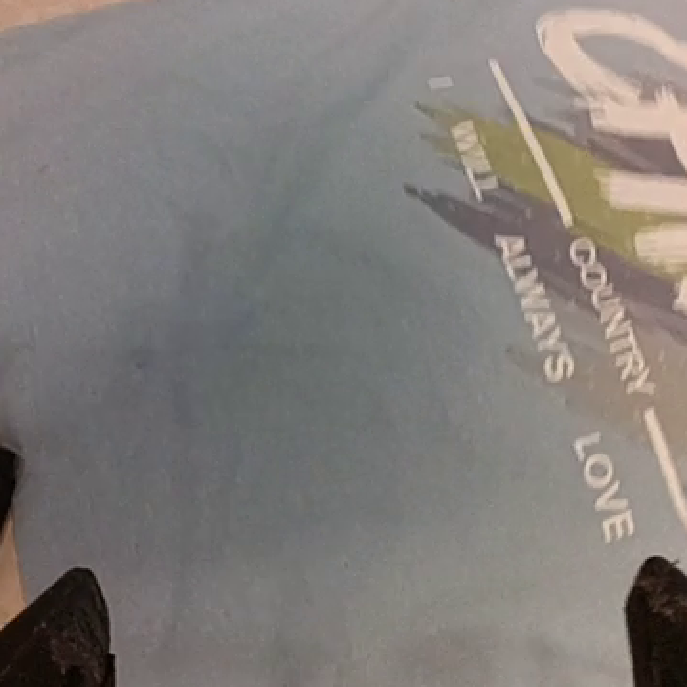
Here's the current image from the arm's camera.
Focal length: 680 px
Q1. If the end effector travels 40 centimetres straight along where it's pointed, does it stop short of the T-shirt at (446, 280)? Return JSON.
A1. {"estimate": false}

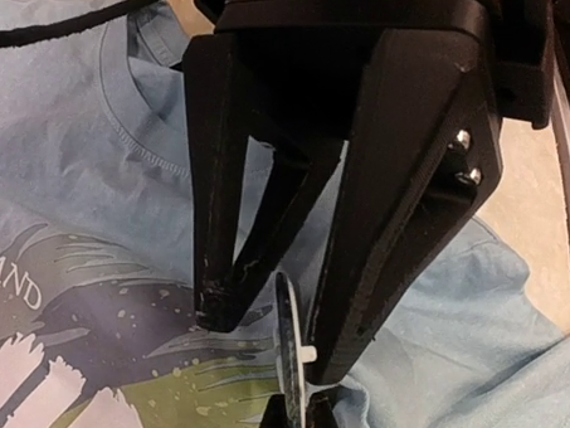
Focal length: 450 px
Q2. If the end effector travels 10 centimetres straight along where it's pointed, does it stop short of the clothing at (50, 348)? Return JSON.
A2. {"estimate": false}

